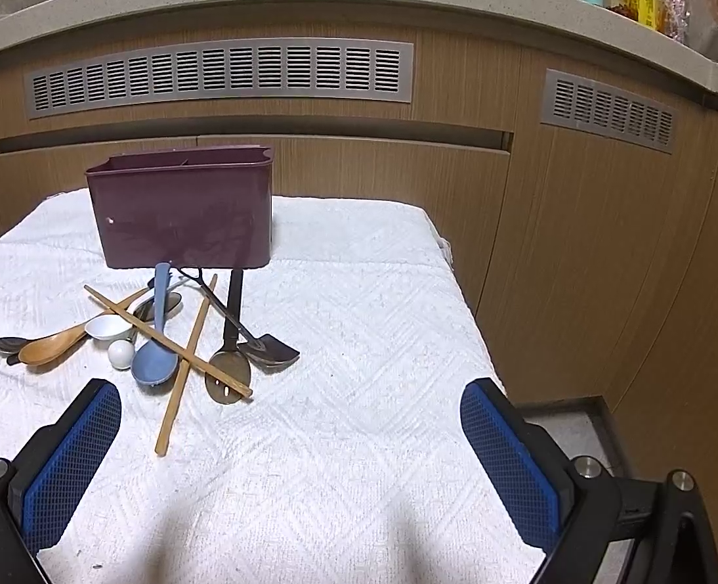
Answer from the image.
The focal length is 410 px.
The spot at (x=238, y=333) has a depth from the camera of 310 millimetres.
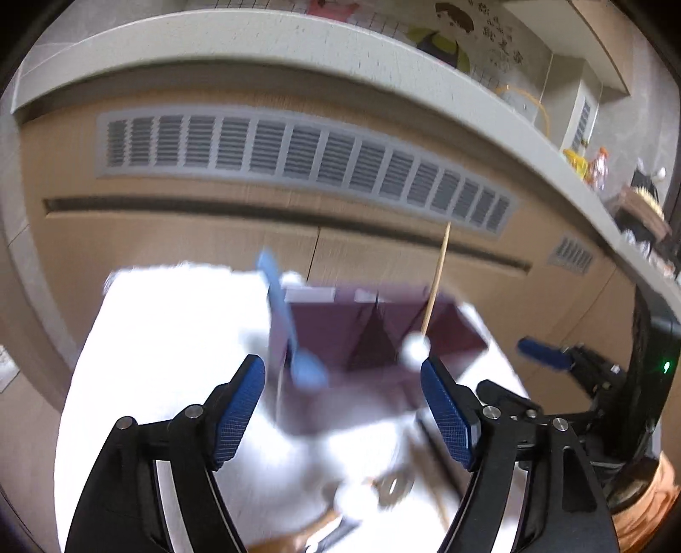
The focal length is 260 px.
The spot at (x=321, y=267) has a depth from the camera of 356 millimetres.
